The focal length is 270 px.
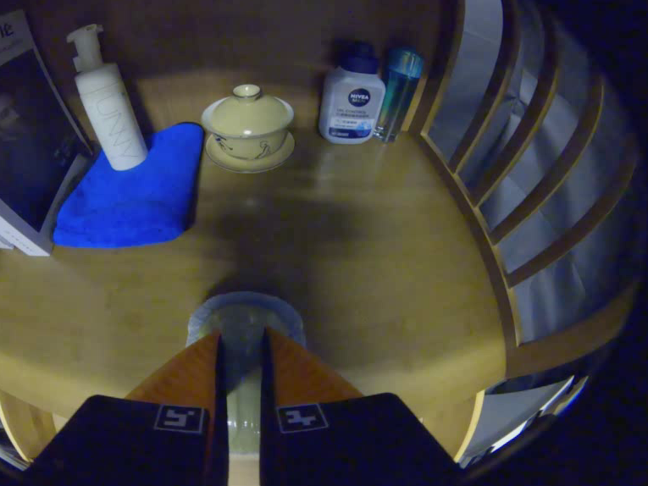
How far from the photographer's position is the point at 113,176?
0.202 meters

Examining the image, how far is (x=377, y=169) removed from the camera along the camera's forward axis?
28.2cm

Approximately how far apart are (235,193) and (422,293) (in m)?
0.190

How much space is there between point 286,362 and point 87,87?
0.927 feet

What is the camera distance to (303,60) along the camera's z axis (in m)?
0.214

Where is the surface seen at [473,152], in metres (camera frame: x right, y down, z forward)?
(0.158, -0.094, 0.226)

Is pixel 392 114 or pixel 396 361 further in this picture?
pixel 392 114

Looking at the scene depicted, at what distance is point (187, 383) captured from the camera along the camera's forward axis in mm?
79

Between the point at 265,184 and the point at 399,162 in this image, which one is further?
the point at 399,162

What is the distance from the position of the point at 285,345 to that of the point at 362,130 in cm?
25.7

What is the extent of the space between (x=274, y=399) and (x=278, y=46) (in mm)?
299

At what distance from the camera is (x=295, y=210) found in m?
0.234

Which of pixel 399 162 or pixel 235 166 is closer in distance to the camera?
pixel 235 166

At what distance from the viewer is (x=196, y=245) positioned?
0.198 m

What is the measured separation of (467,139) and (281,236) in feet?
0.707

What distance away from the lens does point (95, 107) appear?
0.150 meters

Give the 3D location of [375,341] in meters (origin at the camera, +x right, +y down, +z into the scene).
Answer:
(0.042, 0.081, 0.184)

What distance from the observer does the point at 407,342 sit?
18.7 centimetres

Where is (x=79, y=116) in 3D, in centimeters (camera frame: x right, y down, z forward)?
(-26.4, -16.7, 17.9)

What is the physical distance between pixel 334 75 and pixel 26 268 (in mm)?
378

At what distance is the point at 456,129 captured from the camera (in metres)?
0.242
